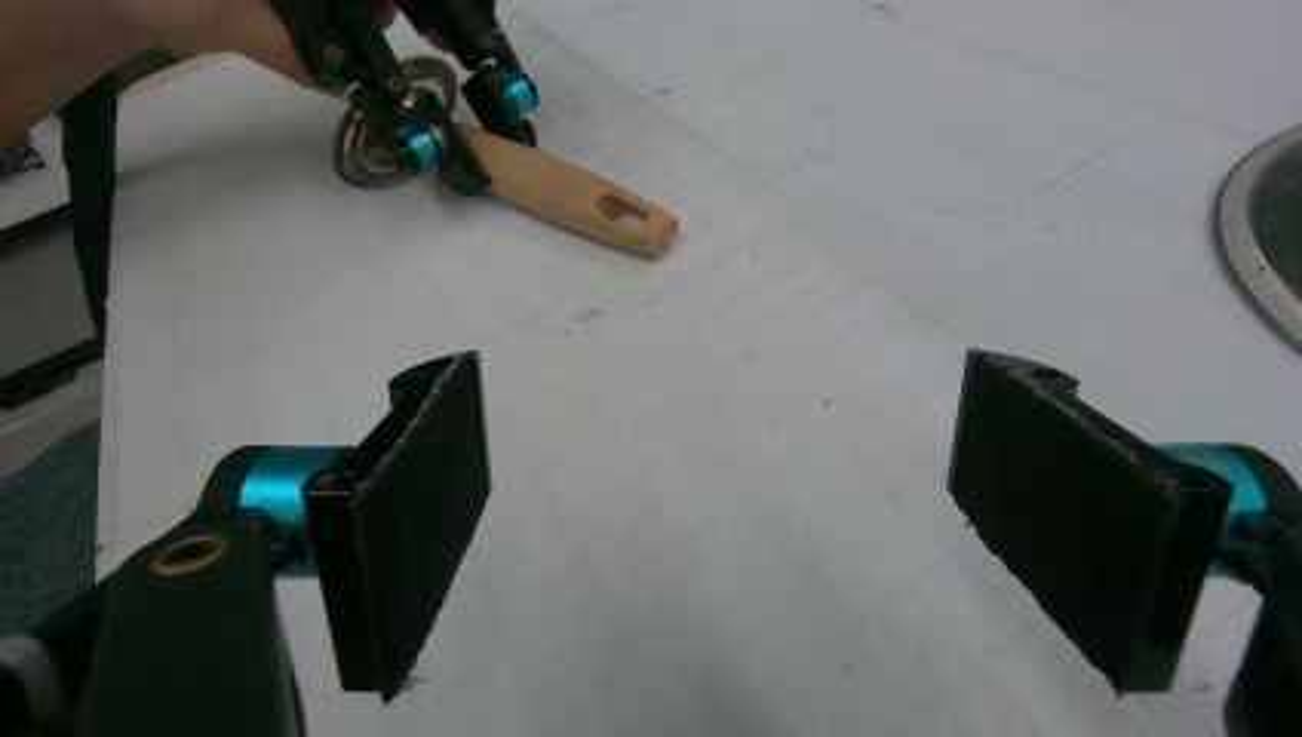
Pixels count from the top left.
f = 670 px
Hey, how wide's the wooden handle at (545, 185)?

Best guess: 0.9 inches.

